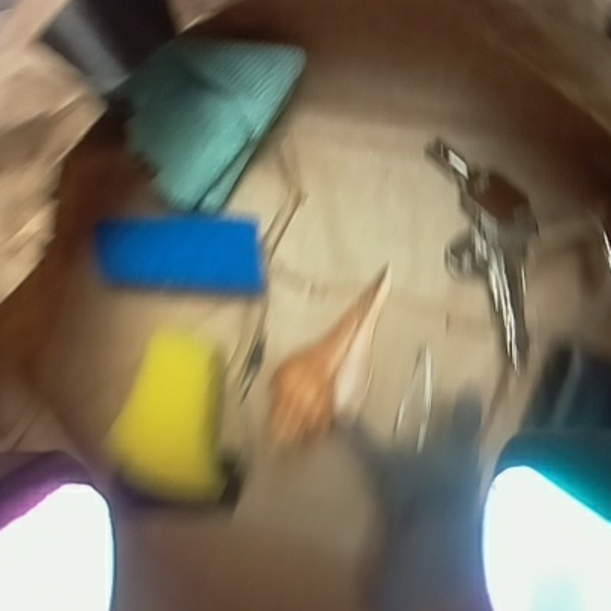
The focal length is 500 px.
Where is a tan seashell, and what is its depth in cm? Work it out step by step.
Position in the image: (332, 394)
Edges: (319, 340), (366, 391)
Apparent span = √((366 − 319)² + (391 − 340)²) = 69 px
Actual span ≈ 2.9 cm
Distance = focal length × actual span / apparent span = 500 × 2.9 / 69 = 21.0 cm
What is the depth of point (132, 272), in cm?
20.7
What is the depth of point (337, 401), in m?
0.200
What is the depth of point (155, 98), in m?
0.205
